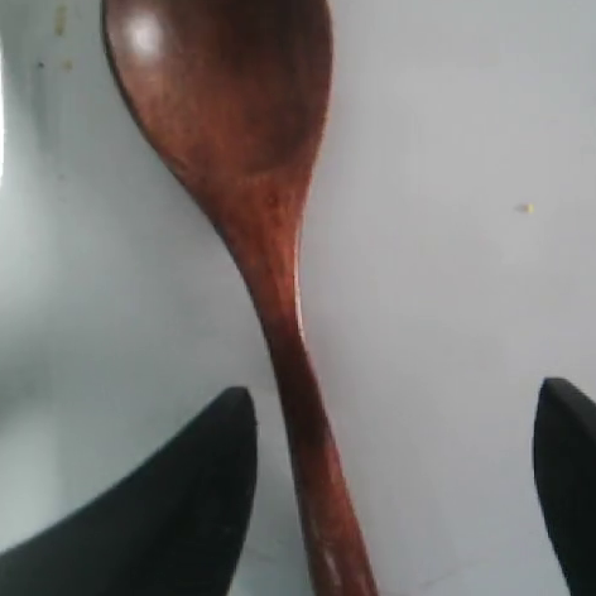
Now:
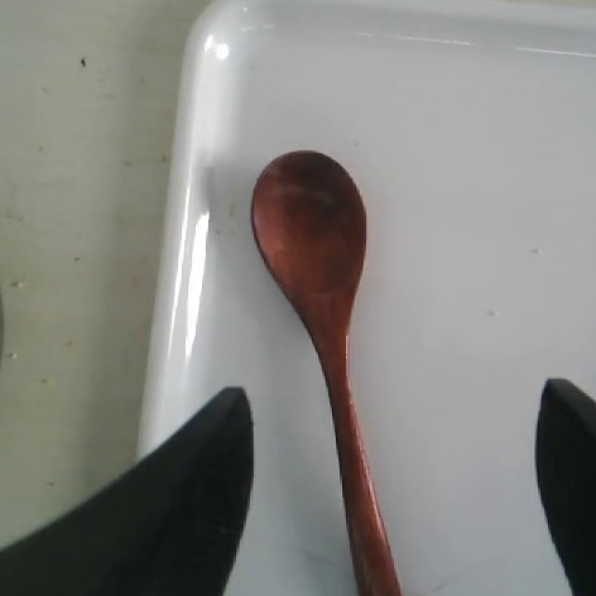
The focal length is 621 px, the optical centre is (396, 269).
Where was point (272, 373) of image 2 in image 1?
[177, 299]
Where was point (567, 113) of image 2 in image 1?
out of view
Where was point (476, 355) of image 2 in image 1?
[499, 270]
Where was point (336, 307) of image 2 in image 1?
[275, 199]
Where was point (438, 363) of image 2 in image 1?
[441, 282]
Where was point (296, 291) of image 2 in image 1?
[203, 171]
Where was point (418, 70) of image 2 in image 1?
out of view
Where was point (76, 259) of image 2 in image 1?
out of view
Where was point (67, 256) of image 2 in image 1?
out of view
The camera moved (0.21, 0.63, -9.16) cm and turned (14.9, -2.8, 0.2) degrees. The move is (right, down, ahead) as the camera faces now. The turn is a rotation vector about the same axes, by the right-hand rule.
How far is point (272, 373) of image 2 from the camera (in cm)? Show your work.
Match in image 1: (177, 299)
Lens distortion: small
With the camera's turn undone = (177, 299) rotated by (-14.9, 2.8, -0.2) degrees = (202, 466)
Shift in y = 466 - 373 = 93 px
Pixels from centre = 466 - 269 = 197 px
Depth = (focal length * move down - pixels from centre * move ahead) / shift = (621 * 0.63 - 197 * (-9.16)) / 93 = (391.23 - (-1804.52)) / 93 = 2195.75 / 93 = 23.6 cm
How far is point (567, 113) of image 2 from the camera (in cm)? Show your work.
Match in image 1: out of view, so can't triangulate
Depth by eye ≈ 24.7 cm
